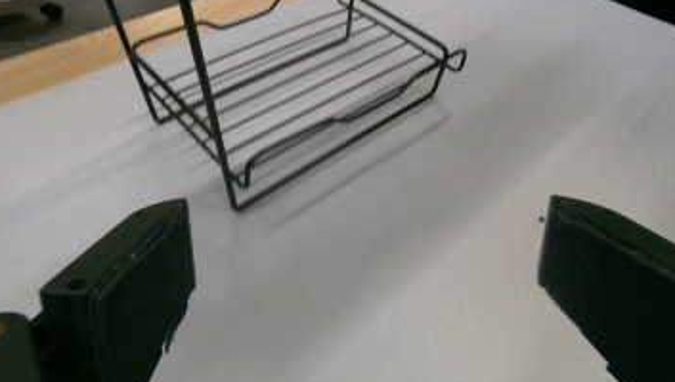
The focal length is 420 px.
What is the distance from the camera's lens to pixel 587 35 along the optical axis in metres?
0.436

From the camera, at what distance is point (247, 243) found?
24.8cm

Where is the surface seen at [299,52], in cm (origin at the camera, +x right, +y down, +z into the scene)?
(-3.5, -12.7, 37.9)

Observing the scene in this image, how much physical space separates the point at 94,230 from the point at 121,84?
14.4 cm

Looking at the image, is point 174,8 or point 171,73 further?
point 174,8

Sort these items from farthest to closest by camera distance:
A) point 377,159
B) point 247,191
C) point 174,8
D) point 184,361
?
1. point 174,8
2. point 377,159
3. point 247,191
4. point 184,361

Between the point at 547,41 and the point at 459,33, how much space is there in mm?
89

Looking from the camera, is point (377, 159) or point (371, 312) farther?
point (377, 159)

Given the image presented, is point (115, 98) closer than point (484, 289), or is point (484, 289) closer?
point (484, 289)

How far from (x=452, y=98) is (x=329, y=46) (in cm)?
12.4

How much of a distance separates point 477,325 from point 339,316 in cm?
7.5

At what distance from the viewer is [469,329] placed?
22.4 centimetres

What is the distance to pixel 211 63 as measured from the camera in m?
0.360

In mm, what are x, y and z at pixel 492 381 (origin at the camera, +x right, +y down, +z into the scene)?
(77, 95, 208)

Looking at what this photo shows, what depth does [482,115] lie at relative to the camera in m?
0.340

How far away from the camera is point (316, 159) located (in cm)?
29.4

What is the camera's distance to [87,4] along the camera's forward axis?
1.530m

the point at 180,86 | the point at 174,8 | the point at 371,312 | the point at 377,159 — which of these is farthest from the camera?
the point at 174,8

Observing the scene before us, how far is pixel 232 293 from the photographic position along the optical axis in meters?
0.227

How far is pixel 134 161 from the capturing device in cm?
28.2

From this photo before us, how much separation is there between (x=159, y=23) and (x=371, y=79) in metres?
0.239

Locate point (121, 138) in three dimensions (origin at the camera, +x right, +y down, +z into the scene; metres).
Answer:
(-0.157, -0.038, 0.295)

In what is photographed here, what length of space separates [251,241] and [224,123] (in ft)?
0.362
